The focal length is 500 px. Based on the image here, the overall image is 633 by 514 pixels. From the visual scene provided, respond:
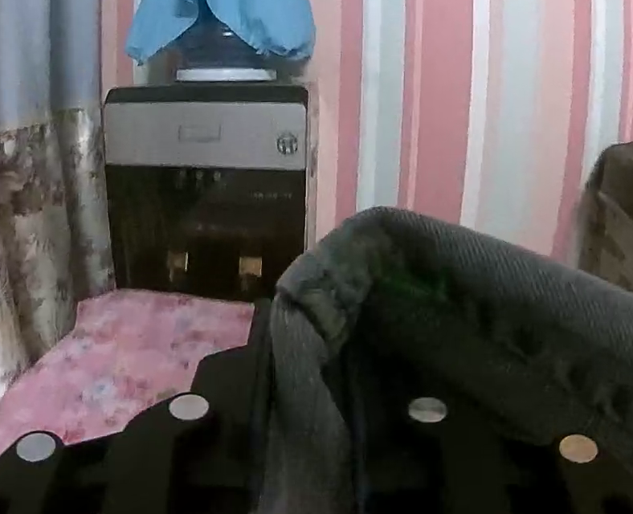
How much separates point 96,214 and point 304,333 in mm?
1138

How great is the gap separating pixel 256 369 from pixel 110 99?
2.592 feet

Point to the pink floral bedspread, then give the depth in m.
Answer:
[108,385], 0.503 m

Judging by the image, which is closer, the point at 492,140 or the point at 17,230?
the point at 17,230

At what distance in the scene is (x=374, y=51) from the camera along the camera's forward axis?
39.32 inches

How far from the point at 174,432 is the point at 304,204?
73.9 cm

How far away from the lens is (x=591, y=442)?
0.233 ft

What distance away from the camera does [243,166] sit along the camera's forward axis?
2.562ft

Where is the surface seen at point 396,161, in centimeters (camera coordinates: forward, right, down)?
(108.5, 17.9, -21.2)

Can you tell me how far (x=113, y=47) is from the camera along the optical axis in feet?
3.41

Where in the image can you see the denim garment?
(621, 385)

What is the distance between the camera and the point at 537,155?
104.5 centimetres

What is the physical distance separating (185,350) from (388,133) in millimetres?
690

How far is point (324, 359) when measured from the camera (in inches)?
3.85

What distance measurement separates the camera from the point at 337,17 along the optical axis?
97.7cm

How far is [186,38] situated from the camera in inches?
32.77

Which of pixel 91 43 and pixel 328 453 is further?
pixel 91 43

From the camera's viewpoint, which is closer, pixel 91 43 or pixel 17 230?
pixel 17 230

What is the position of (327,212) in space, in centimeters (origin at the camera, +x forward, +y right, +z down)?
(114.7, 2.5, -10.3)
